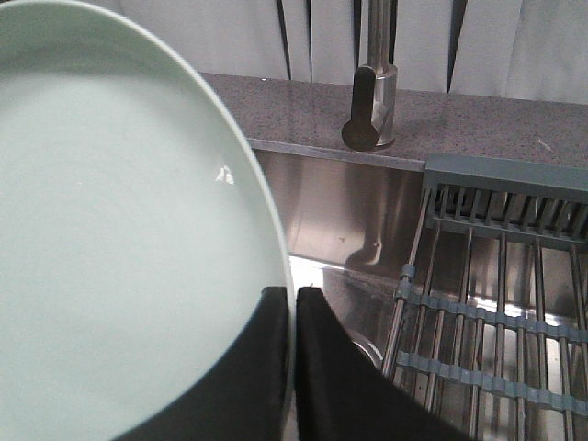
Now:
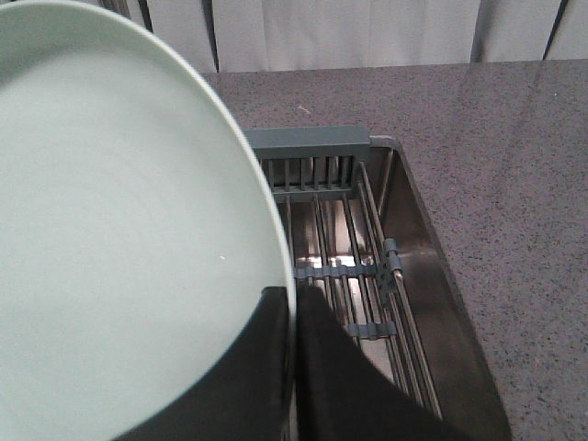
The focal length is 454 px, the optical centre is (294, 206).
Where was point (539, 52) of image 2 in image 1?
out of view
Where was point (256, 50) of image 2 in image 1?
[497, 74]
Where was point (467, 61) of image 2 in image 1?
out of view
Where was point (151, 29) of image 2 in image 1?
[392, 44]
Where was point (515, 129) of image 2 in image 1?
out of view
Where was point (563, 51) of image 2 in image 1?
out of view
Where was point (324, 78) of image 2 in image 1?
[571, 113]
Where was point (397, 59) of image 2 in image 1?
out of view
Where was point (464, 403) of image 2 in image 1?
out of view
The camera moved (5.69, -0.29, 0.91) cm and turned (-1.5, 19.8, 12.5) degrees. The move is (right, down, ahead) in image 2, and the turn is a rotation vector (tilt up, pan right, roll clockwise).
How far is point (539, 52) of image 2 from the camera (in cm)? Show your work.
In image 1: out of view, so can't triangulate
Depth: about 66.6 cm
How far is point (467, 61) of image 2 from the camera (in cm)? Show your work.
In image 1: out of view, so can't triangulate
Depth: about 67.0 cm
